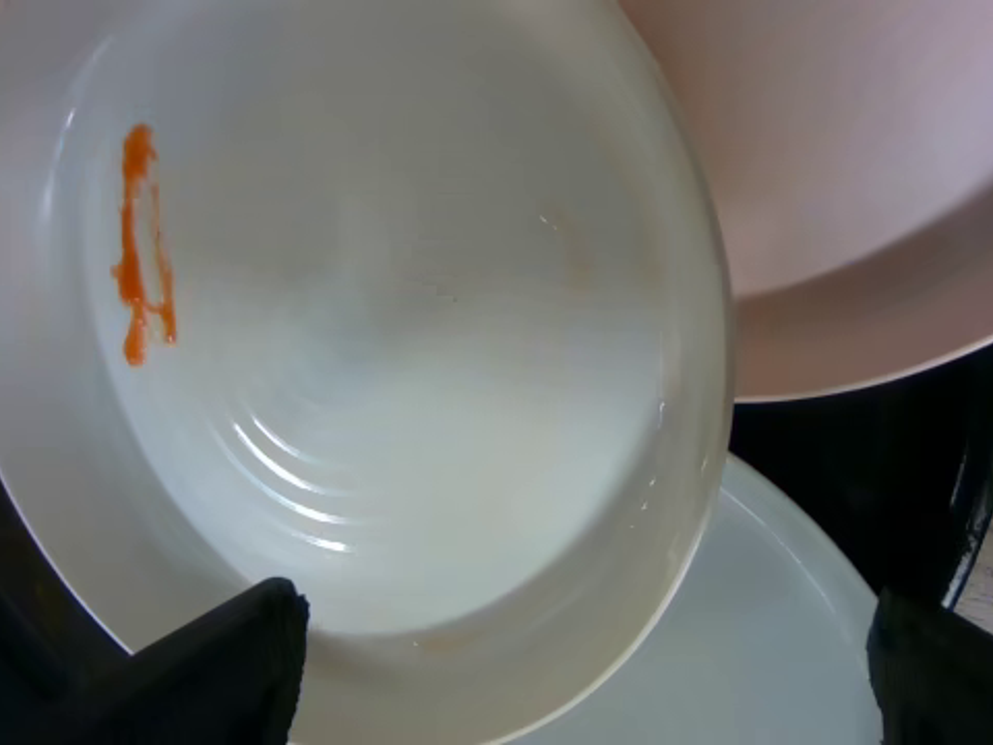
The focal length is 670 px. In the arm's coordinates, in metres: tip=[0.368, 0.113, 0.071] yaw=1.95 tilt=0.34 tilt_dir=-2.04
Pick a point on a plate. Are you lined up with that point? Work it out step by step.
Plate: at (958, 147)
Going straight down, the gripper lands at: (629, 513)
Gap right in the image ≈ 0.058 m
Gap up in the image ≈ 0.070 m
Image right, in the arm's axes = (cos(yaw), sin(yaw)) = (cos(1.95), sin(1.95)) = (-0.370, 0.929)
Image up, in the arm's axes = (-sin(yaw), cos(yaw)) = (-0.929, -0.370)
Move = gap right × image right + gap up × image up = 0.058 × (-0.370, 0.929) + 0.070 × (-0.929, -0.370) = (-0.086, 0.028) m
Target = tip + move = (0.368, 0.113) + (-0.086, 0.028) = (0.282, 0.141) m
Length of the move = √((-0.086)² + 0.028²) = 0.090 m
Lined up (within 0.02 m)? 0.090 ≥ 0.02, so no
